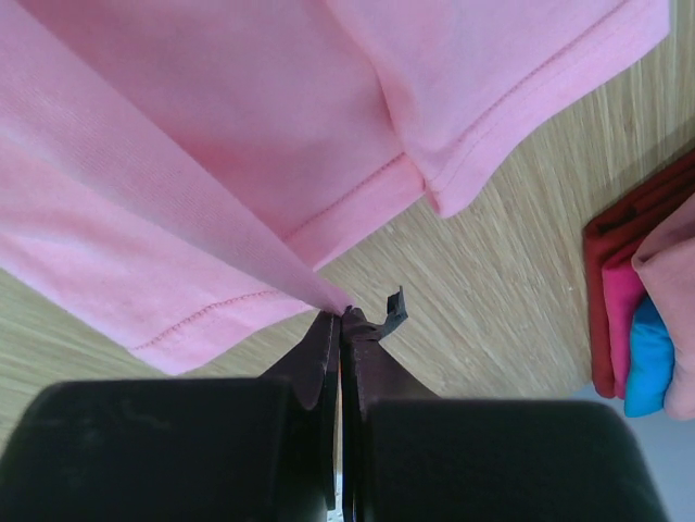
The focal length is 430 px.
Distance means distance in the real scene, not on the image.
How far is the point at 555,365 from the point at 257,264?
316mm

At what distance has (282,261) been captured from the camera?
5.35 inches

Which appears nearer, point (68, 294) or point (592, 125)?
point (68, 294)

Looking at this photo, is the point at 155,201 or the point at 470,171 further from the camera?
the point at 470,171

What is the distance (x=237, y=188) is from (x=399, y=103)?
6.3cm

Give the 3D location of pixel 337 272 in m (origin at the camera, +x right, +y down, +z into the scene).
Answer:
(-0.005, 0.005, 0.193)

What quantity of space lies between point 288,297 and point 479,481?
5.57 inches

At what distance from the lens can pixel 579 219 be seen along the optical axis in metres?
0.24

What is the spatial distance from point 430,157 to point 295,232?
0.06 metres

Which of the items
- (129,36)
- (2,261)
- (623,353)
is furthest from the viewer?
(623,353)

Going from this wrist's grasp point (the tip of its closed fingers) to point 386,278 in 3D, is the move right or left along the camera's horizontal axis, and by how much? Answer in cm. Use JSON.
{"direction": "right", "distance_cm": 2.1}

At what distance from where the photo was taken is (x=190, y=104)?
0.408ft

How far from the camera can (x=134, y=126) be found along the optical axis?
0.11 m

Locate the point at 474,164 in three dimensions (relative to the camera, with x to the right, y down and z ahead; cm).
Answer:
(4.8, -3.6, 16.2)

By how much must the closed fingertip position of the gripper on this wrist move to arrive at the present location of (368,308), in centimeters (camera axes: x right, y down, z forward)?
(1.3, 0.6, 6.8)

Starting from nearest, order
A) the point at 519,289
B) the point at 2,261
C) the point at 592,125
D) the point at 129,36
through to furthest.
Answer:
the point at 129,36, the point at 2,261, the point at 592,125, the point at 519,289

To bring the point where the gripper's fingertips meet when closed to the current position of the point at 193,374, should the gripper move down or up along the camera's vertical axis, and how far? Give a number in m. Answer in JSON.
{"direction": "down", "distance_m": 0.035}

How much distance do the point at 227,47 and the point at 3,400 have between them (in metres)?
0.17

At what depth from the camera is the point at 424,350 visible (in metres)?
0.26

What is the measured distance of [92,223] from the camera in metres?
0.13

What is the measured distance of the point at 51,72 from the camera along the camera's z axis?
94mm

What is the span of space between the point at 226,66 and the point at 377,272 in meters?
0.11

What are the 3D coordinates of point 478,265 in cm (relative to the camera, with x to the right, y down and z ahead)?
(7.0, 0.3, 23.0)

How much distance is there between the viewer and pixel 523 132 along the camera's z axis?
0.17m

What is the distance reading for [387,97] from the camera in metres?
0.14

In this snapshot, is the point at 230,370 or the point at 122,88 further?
the point at 230,370

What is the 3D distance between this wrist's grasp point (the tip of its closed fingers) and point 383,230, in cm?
5.2
